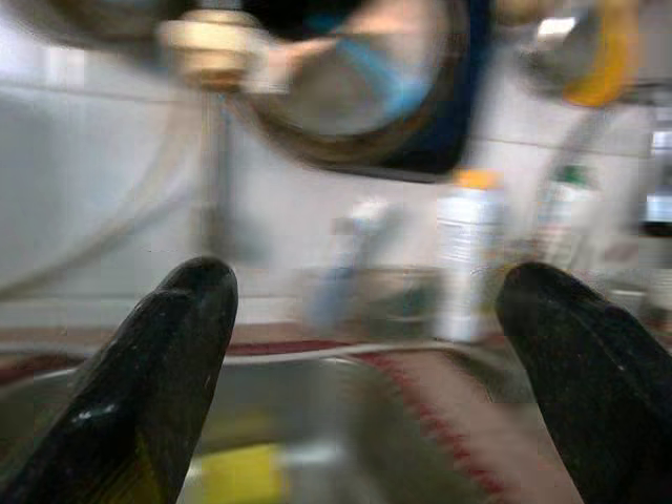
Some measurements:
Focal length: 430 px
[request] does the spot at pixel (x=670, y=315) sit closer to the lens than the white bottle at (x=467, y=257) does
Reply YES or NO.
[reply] NO.
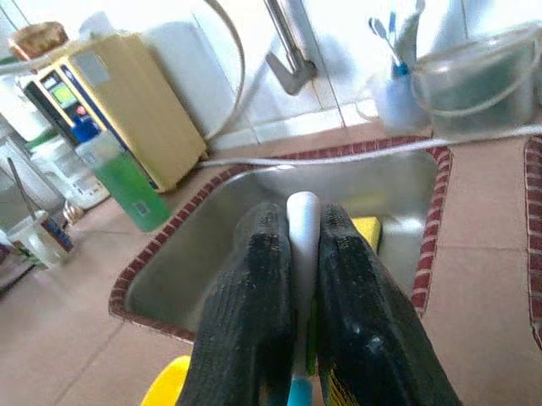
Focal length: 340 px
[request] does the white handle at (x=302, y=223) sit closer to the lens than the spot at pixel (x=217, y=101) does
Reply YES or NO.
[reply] YES.
